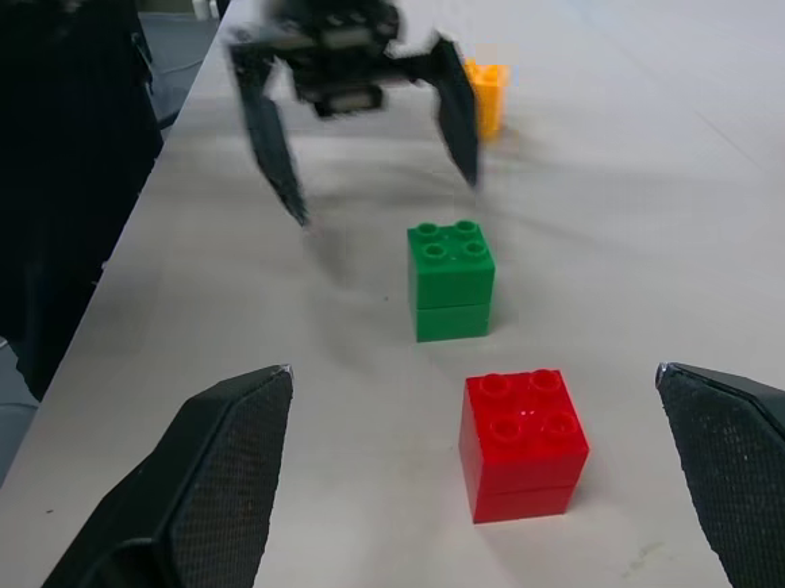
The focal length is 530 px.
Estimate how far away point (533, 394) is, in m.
0.15
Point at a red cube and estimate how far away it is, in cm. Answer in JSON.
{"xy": [523, 446], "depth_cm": 14.5}
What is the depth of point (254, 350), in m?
0.22
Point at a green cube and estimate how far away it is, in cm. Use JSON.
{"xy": [451, 266], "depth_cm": 20.0}
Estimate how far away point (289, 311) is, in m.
0.23
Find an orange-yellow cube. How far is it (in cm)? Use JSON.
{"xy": [488, 80], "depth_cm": 32.4}
